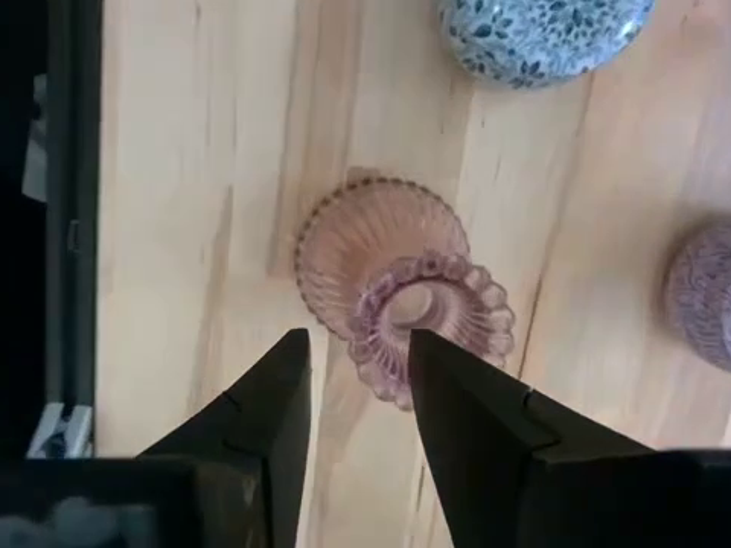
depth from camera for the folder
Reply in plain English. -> No folder in view, so I can't say.
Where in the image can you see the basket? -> This photo doesn't show any basket.
